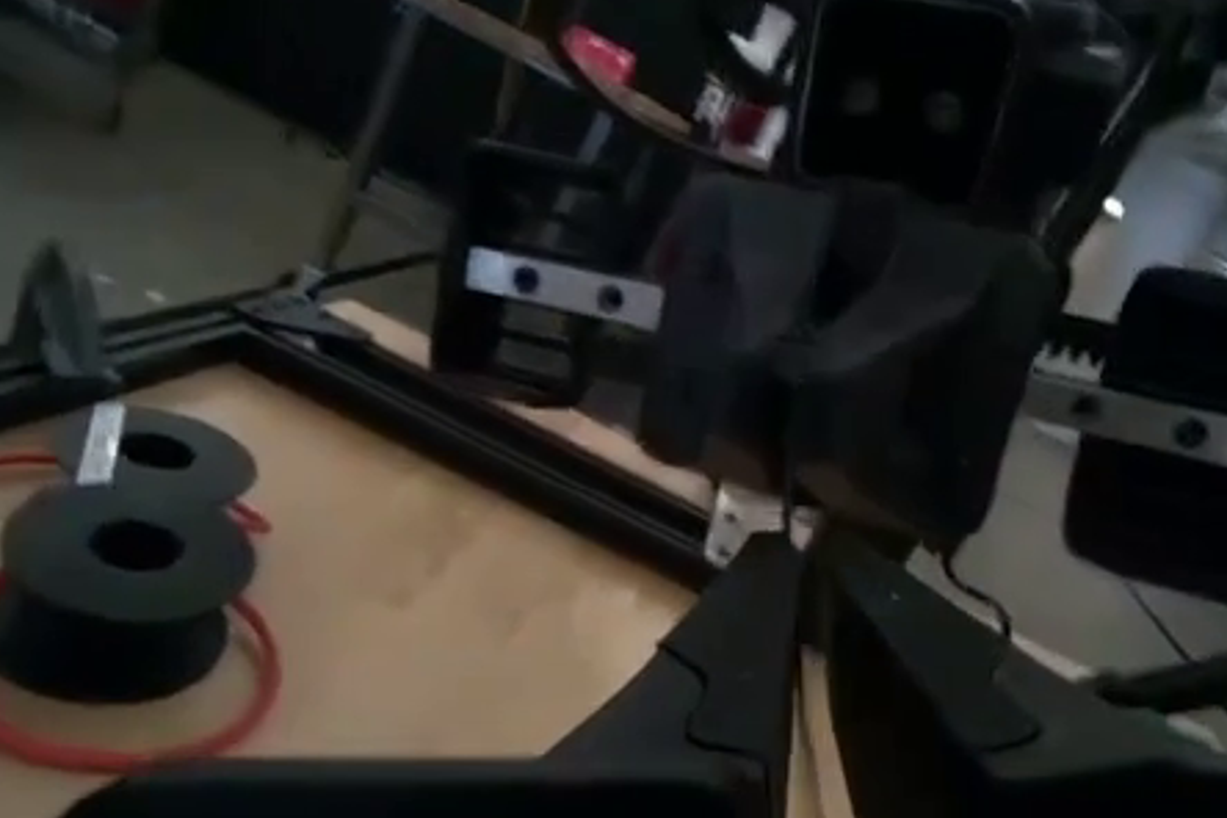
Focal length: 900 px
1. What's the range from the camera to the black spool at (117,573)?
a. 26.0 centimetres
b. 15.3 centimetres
a.
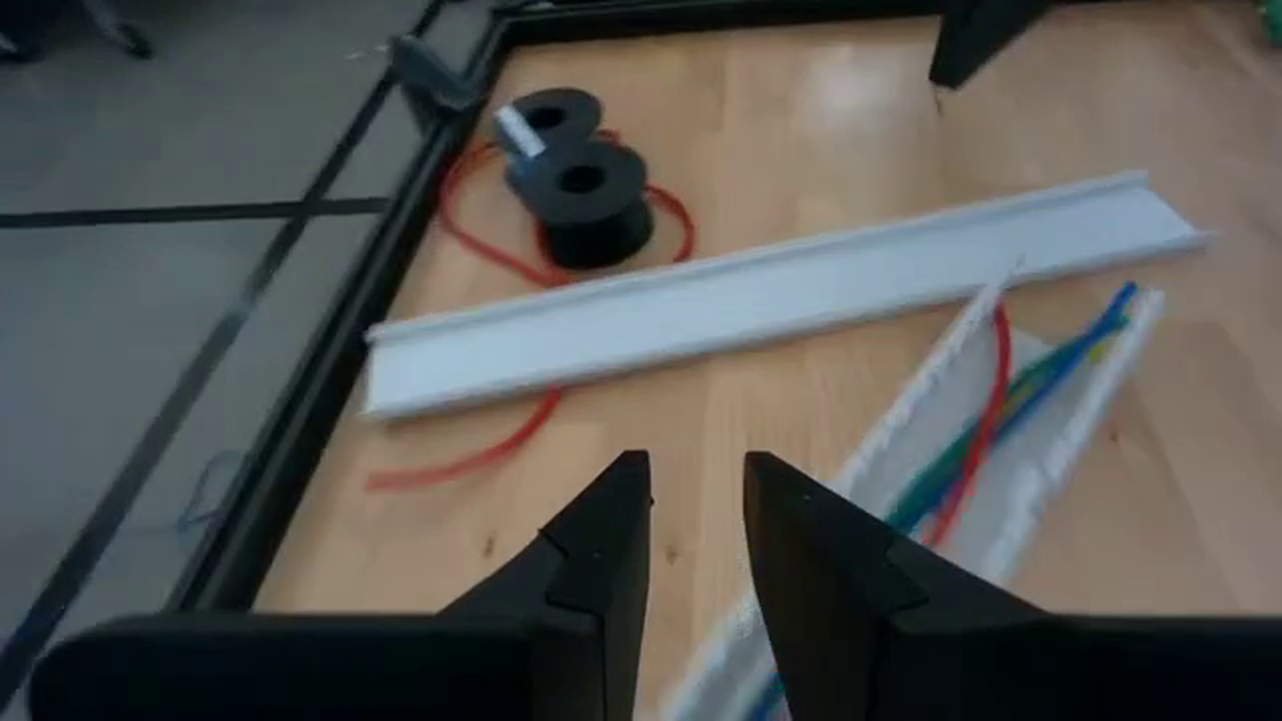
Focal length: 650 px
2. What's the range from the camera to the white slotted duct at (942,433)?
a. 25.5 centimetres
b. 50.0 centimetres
a.
